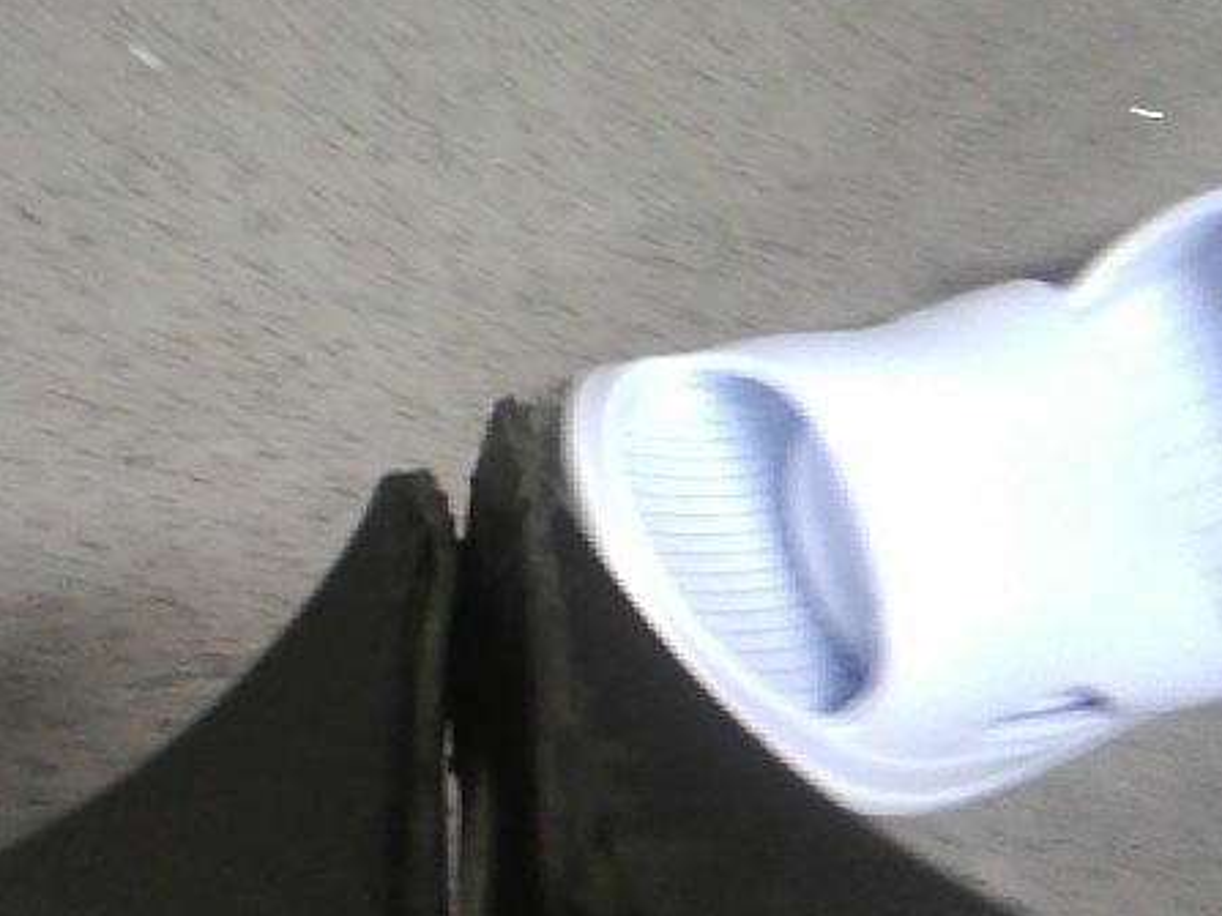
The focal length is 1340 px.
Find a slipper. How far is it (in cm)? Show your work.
Position in the image: (1004, 523)
Opposite edges: (953, 302), (1083, 751)
Size in pixels = √((1083 - 953)² + (751 - 302)²) = 467 px
Actual size ≈ 9.8 cm
Depth = focal length · actual size / size in pixels = 1340 · 9.8 / 467 = 28.1 cm
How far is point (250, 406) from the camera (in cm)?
27.3
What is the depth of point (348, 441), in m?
0.278
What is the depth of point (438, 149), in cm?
33.0
